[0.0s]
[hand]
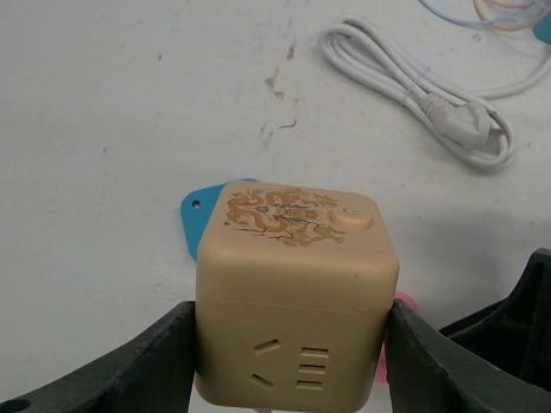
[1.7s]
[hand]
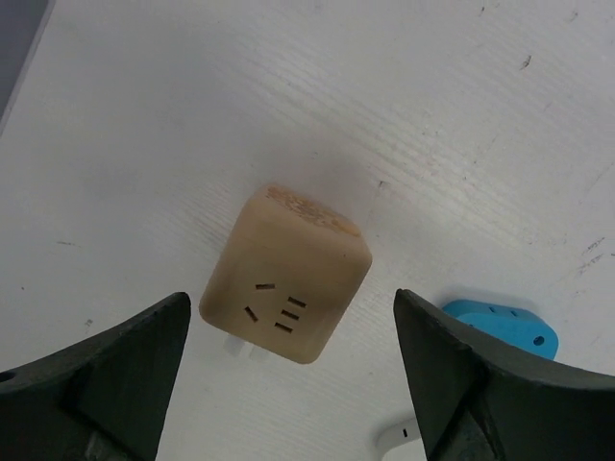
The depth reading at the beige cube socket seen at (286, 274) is fifteen centimetres.
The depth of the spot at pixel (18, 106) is eighteen centimetres.
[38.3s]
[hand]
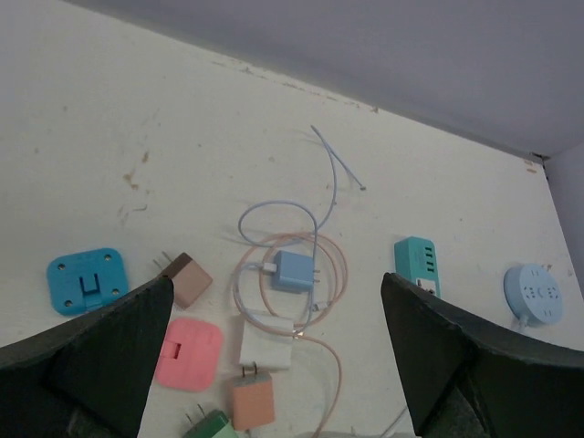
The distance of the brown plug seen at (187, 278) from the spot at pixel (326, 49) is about forty-one centimetres.
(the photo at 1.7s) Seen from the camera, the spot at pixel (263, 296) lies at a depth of fifteen centimetres.
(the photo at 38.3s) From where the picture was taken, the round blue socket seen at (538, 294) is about fifty-seven centimetres away.
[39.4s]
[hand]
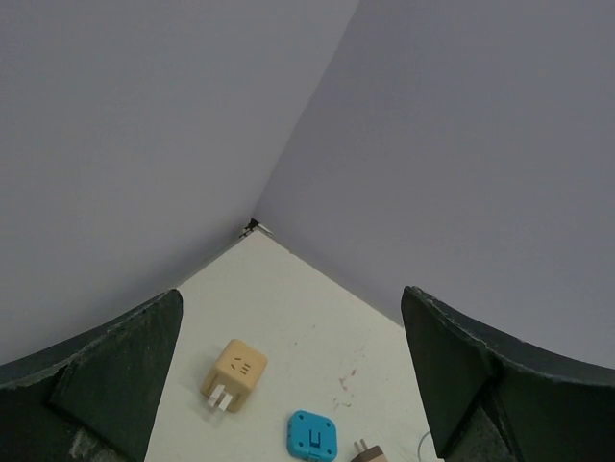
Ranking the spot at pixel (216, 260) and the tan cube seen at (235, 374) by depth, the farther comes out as the spot at pixel (216, 260).
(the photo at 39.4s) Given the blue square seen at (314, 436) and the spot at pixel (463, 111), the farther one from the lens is the spot at pixel (463, 111).
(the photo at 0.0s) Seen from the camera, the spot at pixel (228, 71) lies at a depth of thirty-nine centimetres.
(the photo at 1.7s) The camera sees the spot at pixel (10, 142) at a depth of nineteen centimetres.
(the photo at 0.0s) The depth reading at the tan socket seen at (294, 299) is twelve centimetres.
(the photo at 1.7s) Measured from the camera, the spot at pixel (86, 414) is eight centimetres away.
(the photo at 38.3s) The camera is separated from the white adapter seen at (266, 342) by thirty-seven centimetres.
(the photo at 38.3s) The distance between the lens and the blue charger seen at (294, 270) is forty-one centimetres.
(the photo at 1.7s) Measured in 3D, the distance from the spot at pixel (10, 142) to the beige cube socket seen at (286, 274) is sixteen centimetres.
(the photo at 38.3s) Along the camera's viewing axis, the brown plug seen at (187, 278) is thirty-six centimetres out.
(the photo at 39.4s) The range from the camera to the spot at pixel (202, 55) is thirty-seven centimetres.
